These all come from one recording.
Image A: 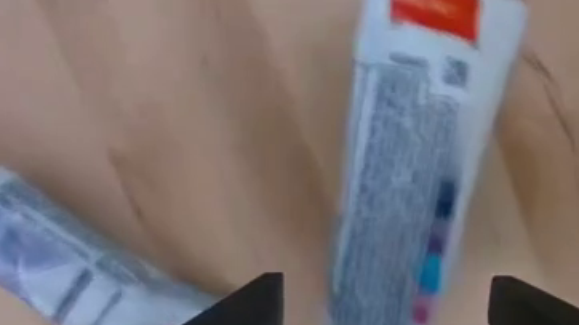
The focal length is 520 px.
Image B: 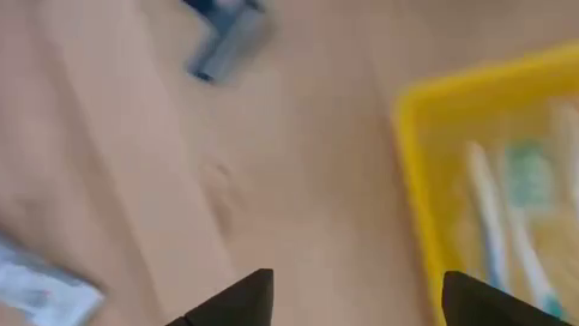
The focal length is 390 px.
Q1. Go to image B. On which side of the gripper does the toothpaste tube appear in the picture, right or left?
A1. Left.

